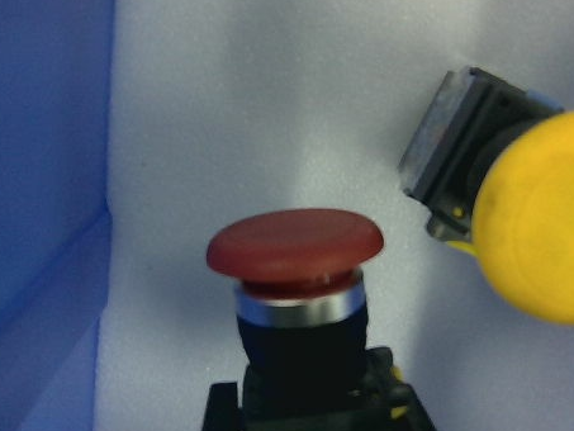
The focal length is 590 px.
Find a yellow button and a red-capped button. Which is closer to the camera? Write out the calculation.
Yellow button: at (573, 208), depth ≈ 9.8 cm
Red-capped button: at (311, 249), depth ≈ 12.5 cm
Comparison: 9.8 < 12.5
Closer: yellow button
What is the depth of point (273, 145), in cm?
17.3
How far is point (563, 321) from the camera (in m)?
0.105
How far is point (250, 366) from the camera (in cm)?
13.8
